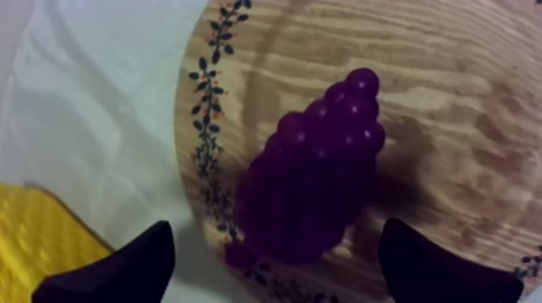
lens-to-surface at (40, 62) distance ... 0.296 m
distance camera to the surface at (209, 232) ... 0.238 m
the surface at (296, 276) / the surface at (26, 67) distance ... 0.409 m
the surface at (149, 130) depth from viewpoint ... 0.253 m
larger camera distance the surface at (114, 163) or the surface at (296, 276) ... the surface at (114, 163)
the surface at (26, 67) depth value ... 0.307 m
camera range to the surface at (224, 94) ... 0.222 m
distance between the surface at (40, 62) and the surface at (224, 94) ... 0.271 m
